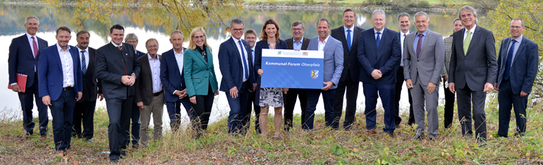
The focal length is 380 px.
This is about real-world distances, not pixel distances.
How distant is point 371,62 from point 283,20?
23019 millimetres

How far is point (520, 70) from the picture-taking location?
5145 millimetres

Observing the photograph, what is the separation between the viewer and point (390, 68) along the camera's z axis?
17.8 ft

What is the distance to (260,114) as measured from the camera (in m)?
5.32

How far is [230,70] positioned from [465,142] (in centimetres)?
317

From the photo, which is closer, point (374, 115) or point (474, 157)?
point (474, 157)

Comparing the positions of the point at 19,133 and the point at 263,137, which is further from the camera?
the point at 19,133

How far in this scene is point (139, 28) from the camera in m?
26.8

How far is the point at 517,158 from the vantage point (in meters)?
4.24

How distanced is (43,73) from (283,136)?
3.35 m

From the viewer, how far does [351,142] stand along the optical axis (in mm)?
5070

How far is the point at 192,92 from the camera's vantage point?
5262mm

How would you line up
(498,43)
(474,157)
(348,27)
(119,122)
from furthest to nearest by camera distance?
(498,43), (348,27), (119,122), (474,157)

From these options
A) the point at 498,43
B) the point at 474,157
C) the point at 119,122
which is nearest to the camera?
the point at 474,157

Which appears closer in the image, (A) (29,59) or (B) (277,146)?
(B) (277,146)

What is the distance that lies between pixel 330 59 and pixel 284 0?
4103 centimetres

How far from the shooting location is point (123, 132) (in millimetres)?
5211

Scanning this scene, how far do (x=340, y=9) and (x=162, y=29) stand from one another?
2177cm

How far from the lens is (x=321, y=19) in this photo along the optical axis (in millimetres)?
5527

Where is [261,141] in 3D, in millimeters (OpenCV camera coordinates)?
(-137, 788, 5055)

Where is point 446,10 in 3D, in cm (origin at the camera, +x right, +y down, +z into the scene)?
(583, -238, 1258)

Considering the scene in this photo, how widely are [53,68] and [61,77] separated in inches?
5.8

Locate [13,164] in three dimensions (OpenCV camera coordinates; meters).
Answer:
(-3.28, 1.05, 4.81)
